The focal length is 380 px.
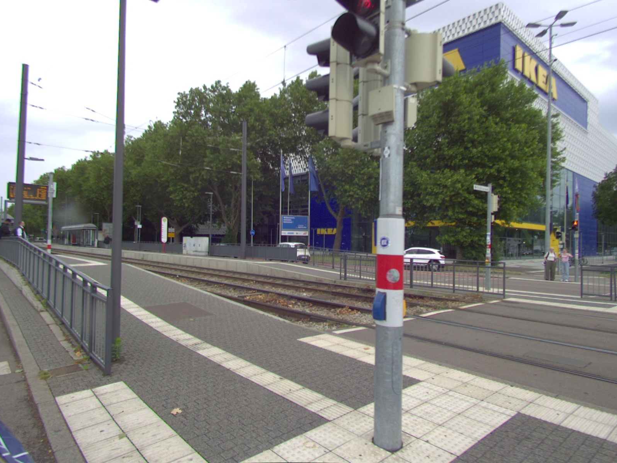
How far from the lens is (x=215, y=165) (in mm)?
40813

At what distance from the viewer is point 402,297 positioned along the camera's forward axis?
1126 centimetres

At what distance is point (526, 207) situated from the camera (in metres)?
32.0

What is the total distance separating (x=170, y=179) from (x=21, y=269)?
118 ft

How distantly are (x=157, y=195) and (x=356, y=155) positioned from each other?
39.5 m

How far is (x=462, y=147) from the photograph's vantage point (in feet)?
103

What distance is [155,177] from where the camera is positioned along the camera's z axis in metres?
48.1

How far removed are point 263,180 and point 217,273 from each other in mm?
28410

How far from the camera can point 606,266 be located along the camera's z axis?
1113cm

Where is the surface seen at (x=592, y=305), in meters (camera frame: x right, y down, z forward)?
(6.90, 1.75, 9.64)

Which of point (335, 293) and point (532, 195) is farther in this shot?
point (532, 195)

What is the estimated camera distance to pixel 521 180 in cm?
2898

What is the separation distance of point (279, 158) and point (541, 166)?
2716 cm

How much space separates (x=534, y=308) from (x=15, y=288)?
12.7 meters

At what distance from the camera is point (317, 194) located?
4579 cm

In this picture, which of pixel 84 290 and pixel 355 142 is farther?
pixel 84 290

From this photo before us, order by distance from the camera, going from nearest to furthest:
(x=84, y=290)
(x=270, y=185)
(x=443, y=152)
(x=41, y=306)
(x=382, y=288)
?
(x=41, y=306), (x=84, y=290), (x=382, y=288), (x=443, y=152), (x=270, y=185)

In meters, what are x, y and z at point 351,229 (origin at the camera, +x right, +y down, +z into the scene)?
(7.38, -0.27, 67.04)

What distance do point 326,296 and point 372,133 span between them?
8.44 metres

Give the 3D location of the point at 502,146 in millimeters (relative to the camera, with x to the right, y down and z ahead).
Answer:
(14279, -6101, 28931)

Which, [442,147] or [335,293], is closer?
[335,293]

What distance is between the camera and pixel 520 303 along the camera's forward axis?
382 inches

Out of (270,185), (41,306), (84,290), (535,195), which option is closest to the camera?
(41,306)
